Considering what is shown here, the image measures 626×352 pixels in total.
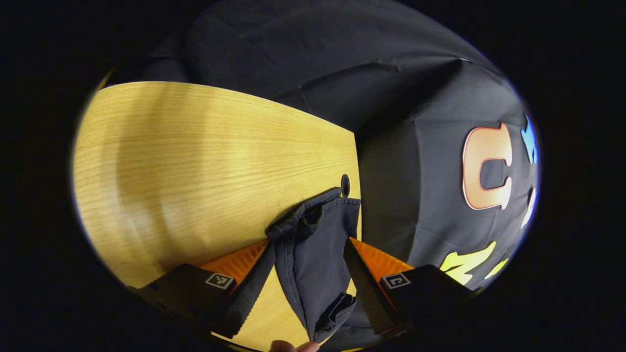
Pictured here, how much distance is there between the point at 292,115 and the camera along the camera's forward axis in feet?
0.60

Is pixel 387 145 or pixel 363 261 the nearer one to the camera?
pixel 363 261

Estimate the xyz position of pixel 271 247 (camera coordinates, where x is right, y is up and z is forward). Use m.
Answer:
(-0.037, -0.070, 0.126)

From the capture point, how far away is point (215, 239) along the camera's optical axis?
0.09 meters

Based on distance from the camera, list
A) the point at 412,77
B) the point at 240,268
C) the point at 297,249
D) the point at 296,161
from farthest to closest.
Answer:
the point at 412,77 → the point at 296,161 → the point at 297,249 → the point at 240,268

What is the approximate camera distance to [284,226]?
0.14m

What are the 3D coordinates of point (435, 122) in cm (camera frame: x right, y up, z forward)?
(35.0, 18.1, 31.6)

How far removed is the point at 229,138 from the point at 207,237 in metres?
0.09

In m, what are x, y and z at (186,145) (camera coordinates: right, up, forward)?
(-0.083, 0.025, 0.076)

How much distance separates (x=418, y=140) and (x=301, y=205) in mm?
390

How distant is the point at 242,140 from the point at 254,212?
0.07 m

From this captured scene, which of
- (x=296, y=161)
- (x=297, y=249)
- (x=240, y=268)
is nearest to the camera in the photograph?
(x=240, y=268)

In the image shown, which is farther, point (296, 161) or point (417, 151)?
point (417, 151)

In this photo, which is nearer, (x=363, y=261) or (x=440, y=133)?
(x=363, y=261)

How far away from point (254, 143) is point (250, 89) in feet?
1.57

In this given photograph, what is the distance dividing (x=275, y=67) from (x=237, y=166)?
460 mm

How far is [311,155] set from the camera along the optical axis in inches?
8.57

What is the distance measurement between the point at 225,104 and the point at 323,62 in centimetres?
42.3

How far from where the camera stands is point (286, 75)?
396 mm

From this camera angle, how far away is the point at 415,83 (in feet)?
1.02

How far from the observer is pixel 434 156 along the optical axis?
339mm

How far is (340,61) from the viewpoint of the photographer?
0.34 metres

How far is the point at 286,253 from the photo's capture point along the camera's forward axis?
0.14 metres
